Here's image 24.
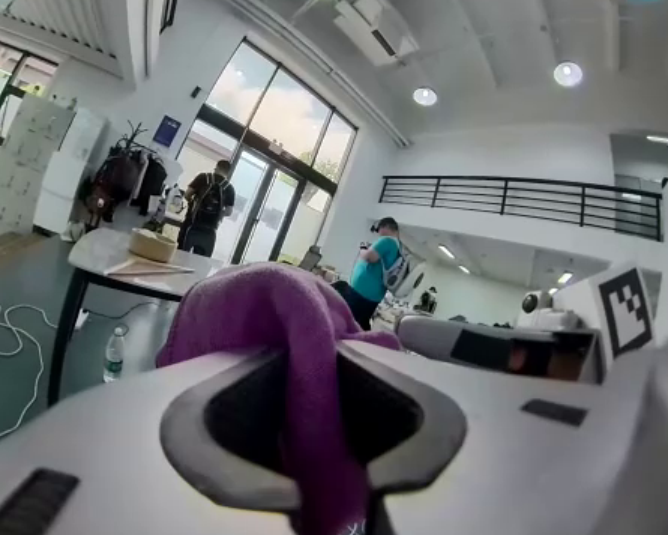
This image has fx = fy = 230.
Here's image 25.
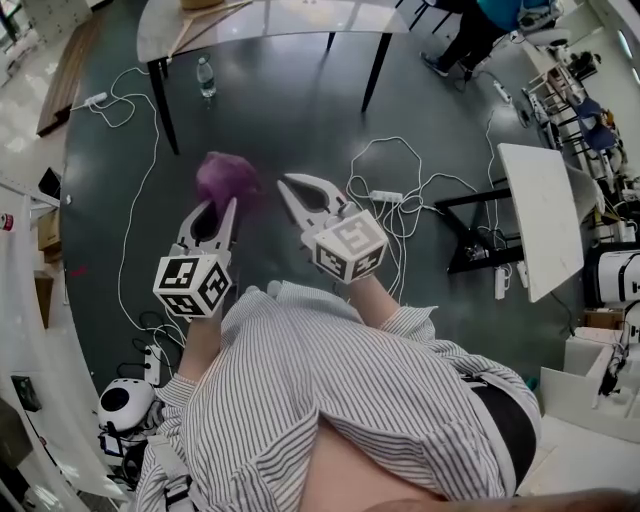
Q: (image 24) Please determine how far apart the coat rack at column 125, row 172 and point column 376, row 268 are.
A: roughly 3.17 metres
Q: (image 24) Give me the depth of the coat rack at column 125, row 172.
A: That's 1.91 metres.
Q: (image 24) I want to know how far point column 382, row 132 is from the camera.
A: 5.73 metres.
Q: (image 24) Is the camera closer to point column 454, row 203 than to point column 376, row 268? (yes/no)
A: No
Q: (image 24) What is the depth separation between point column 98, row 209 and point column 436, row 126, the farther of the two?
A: 3.49 metres behind.
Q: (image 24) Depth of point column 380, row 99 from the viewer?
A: I'd say 4.98 metres.
